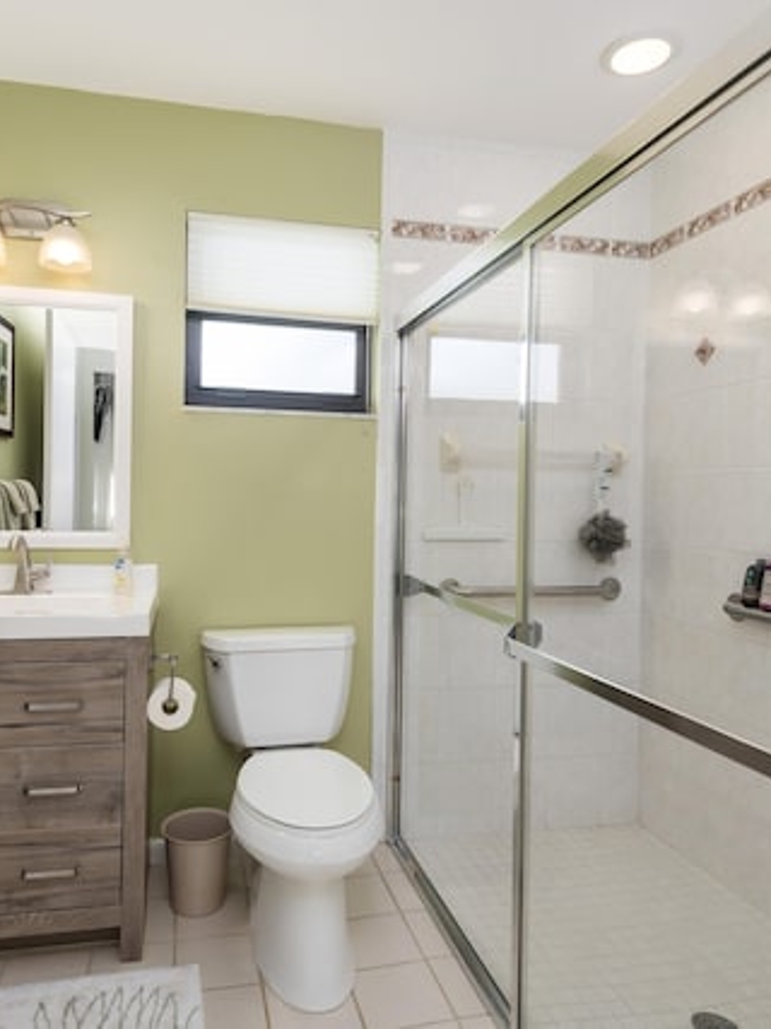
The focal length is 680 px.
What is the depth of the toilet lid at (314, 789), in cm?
171.9
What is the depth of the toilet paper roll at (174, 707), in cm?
190.4
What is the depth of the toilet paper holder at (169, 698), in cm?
191.1
